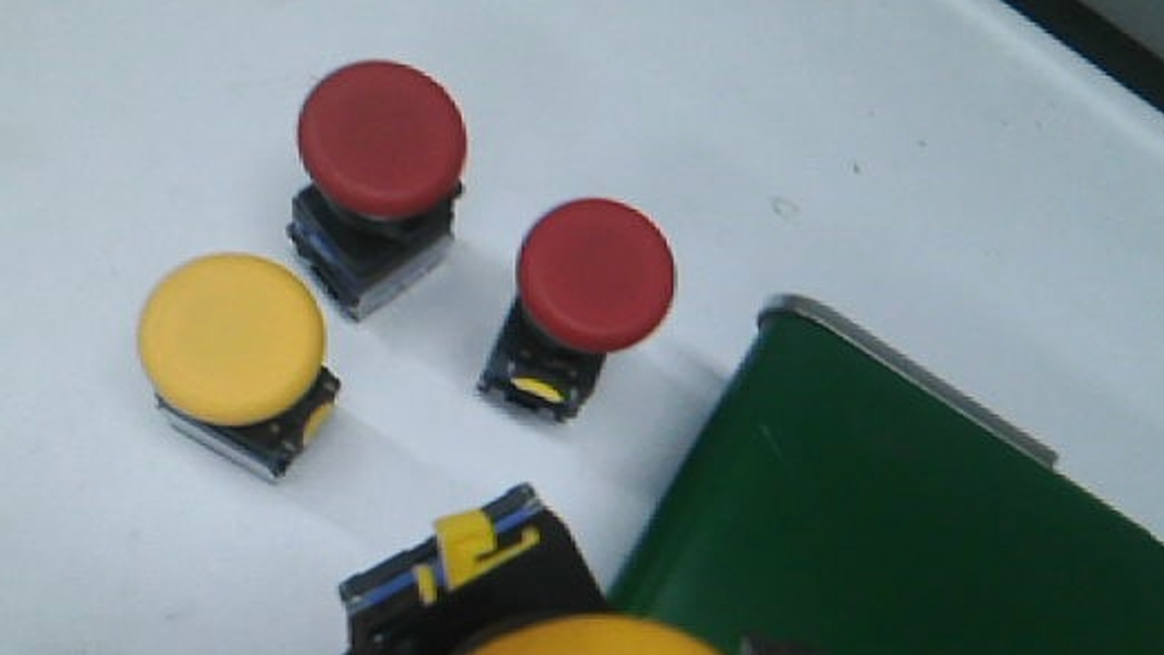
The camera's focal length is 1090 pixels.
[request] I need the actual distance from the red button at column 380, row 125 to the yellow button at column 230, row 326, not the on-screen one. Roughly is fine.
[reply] 6 cm
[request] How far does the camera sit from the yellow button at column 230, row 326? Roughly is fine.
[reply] It's 24 cm away.
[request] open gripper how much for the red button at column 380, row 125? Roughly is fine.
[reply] I'd put it at 4 cm.
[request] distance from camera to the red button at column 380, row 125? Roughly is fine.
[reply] Somewhere near 25 cm.
